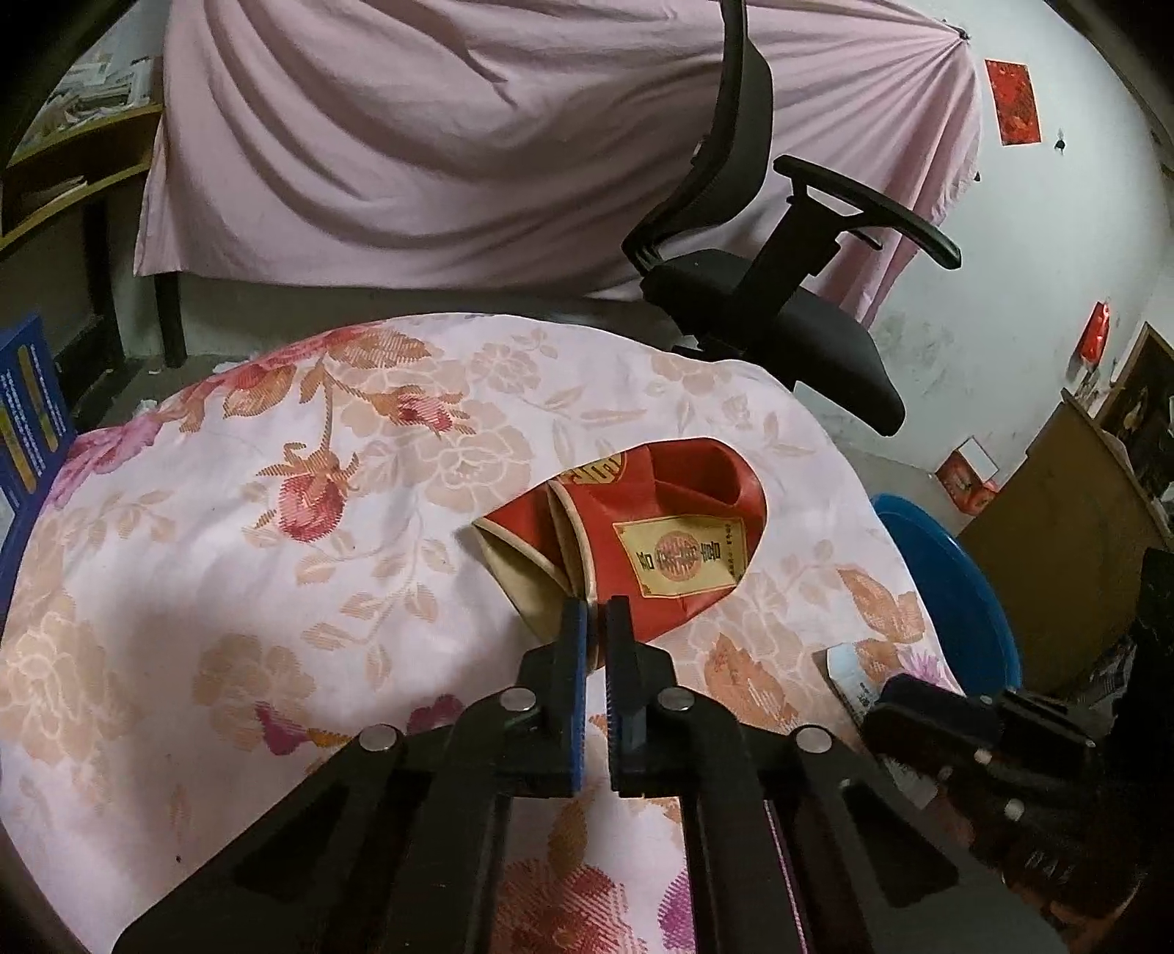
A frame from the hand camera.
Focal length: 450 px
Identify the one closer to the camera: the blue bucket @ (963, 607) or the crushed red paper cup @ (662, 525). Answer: the crushed red paper cup
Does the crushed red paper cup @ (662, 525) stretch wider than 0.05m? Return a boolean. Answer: true
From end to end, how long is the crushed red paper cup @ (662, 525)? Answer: 0.091m
